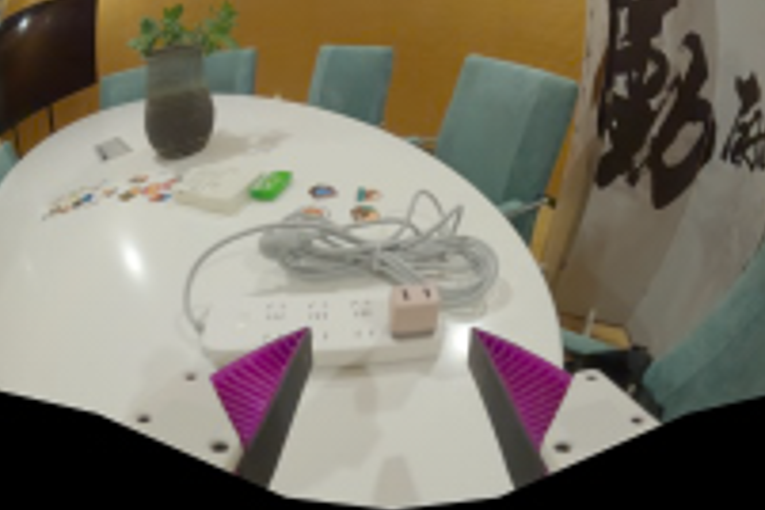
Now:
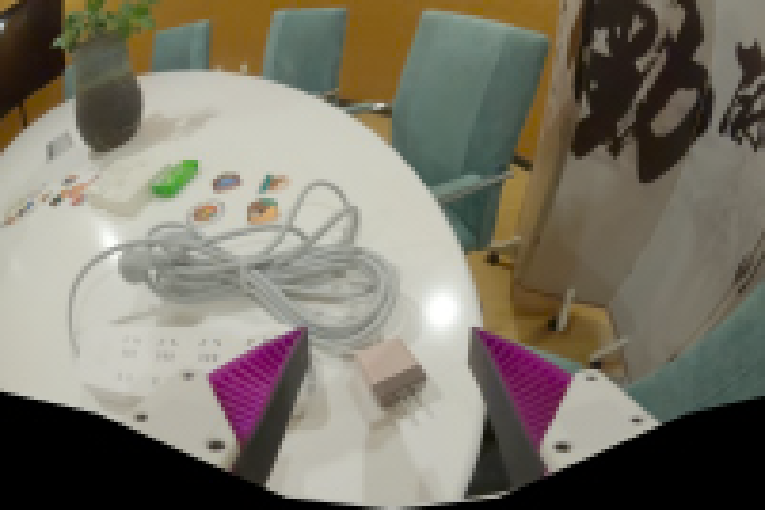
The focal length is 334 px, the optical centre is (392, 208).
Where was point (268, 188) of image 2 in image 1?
[363, 198]
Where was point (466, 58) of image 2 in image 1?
[507, 100]
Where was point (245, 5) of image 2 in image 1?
[280, 37]
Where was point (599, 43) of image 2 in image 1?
[619, 86]
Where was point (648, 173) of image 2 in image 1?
[661, 200]
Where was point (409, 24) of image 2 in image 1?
[440, 65]
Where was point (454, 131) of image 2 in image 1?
[496, 164]
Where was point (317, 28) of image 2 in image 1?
[365, 65]
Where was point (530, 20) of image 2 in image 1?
[554, 63]
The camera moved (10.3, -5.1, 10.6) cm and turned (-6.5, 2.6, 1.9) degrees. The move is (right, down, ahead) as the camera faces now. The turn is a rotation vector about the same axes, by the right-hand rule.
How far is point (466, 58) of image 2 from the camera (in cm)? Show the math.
Match in image 1: (507, 100)
Lens distortion: too large to triangulate
Estimated depth ≈ 82.7 cm
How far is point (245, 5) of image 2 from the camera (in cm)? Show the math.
Match in image 1: (280, 37)
Lens distortion: too large to triangulate
Estimated depth ≈ 249.9 cm
